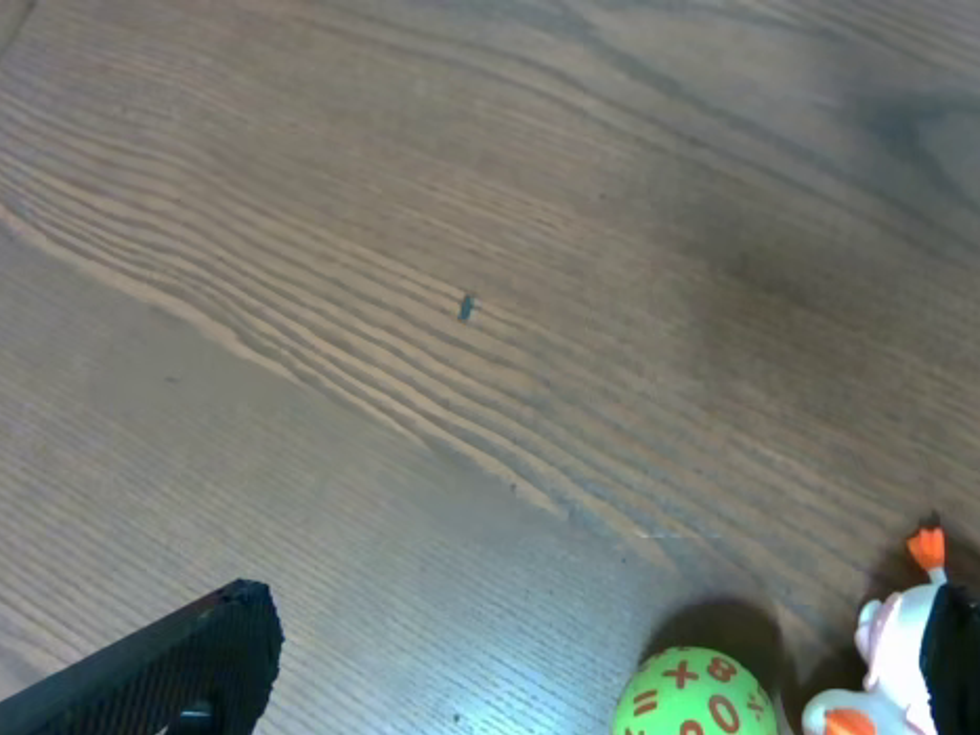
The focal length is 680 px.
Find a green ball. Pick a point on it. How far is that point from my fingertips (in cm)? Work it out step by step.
Where the fingertips would meet: pixel (581, 621), depth ≈ 9.5 cm
Green ball: pixel (693, 710), depth ≈ 25.1 cm
Ahead = object depth − fingertip depth = 25.1 − 9.5 = 15.6 cm
Right of the fingertips ≈ 4.0 cm
Down from the fingertips ≈ 8.9 cm
Straight-line distance = √(ahead² + right² + down²) = √(15.6² + 4.0² + 8.9²) = 18.4 cm
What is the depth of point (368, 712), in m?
0.321
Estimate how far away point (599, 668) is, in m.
0.312
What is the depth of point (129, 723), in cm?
6.8
